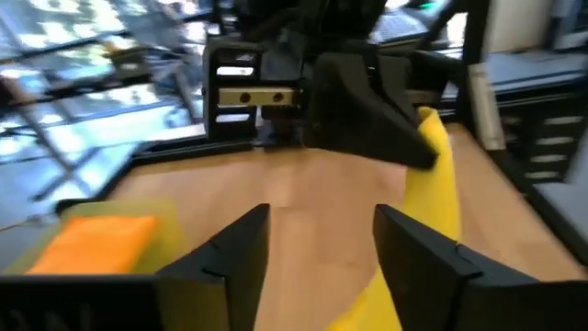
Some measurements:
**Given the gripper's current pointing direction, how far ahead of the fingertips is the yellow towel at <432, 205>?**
2.9 centimeters

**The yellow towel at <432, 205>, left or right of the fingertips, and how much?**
right 5.4 centimeters

